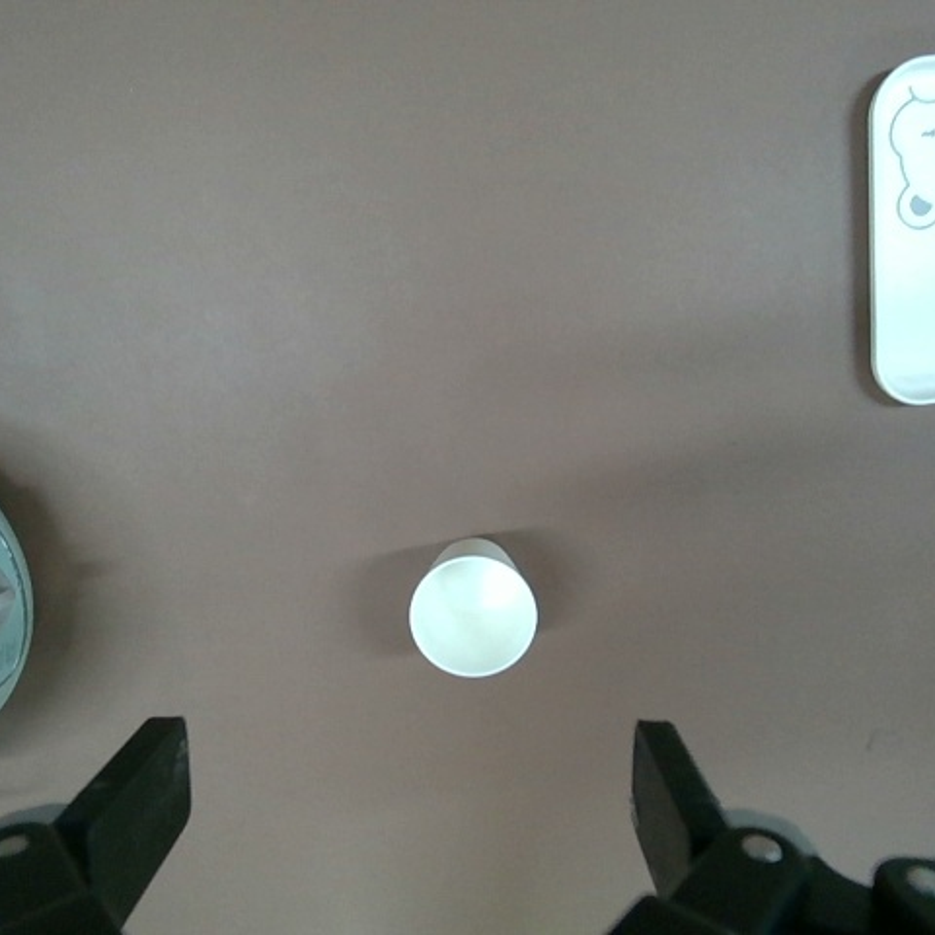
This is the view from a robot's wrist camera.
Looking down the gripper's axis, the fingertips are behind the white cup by 295 mm.
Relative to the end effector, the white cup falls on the right.
